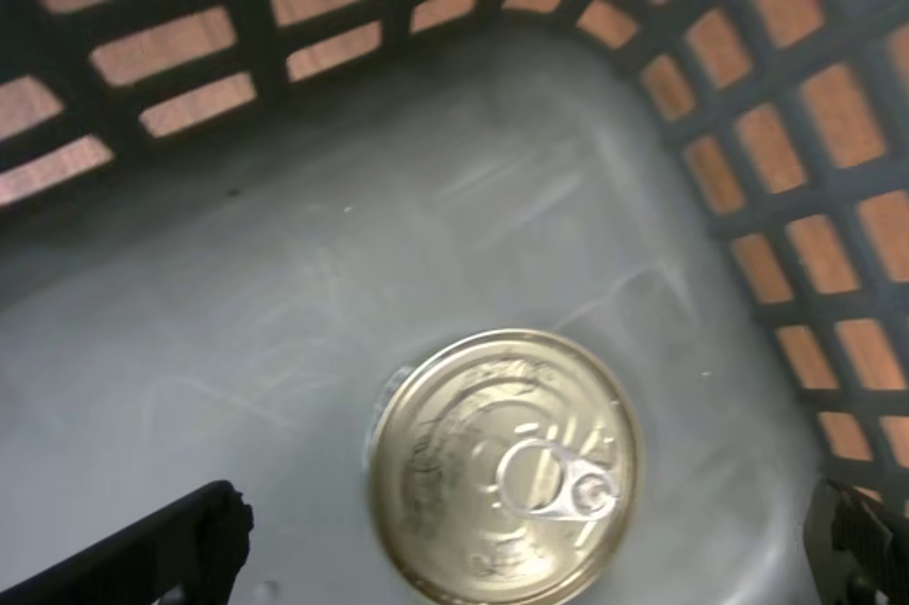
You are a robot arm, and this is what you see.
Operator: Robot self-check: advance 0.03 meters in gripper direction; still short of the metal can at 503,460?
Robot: Yes
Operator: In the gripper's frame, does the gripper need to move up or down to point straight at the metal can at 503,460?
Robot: Down
